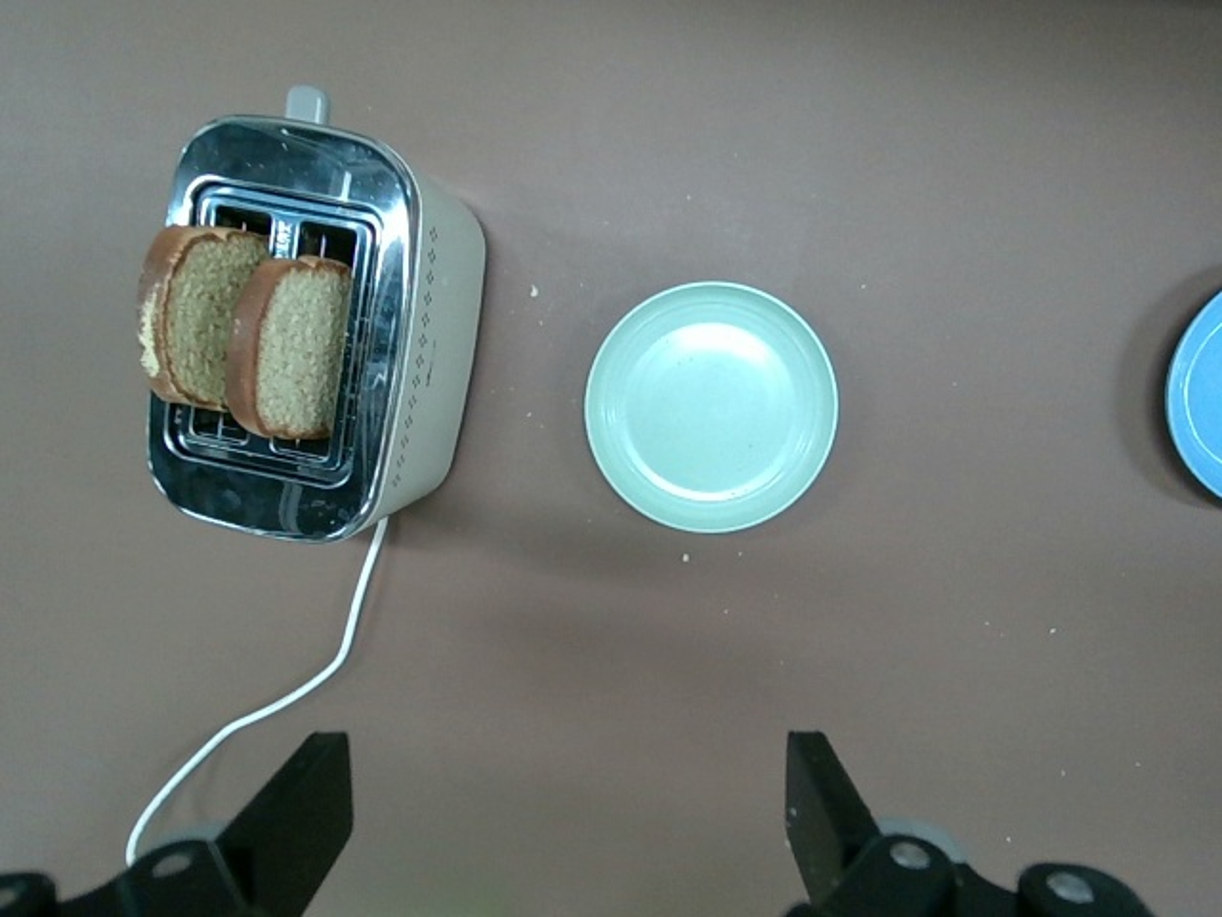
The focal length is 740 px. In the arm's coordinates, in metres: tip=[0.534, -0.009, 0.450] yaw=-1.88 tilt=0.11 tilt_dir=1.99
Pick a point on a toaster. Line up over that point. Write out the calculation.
Toaster: at (329, 191)
Spot straight below the gripper: (650, 452)
Offset right in the picture: about -0.175 m
Offset up in the picture: about 0.179 m
Picture right, in the arm's axes = (cos(yaw), sin(yaw)) = (cos(-1.88), sin(-1.88)) = (-0.304, -0.953)
Picture up, in the arm's axes = (-sin(yaw), cos(yaw)) = (0.953, -0.304)
Move = offset right * picture right + offset up * picture up = -0.175 * (-0.304, -0.953) + 0.179 * (0.953, -0.304) = (0.224, 0.112) m
Goal = tip + move = (0.534, -0.009) + (0.224, 0.112) = (0.758, 0.103) m
Length of the move = sqrt(0.224^2 + 0.112^2) = 0.250 m
Lined up already (within 0.02 m)? 0.250 >= 0.02, so no
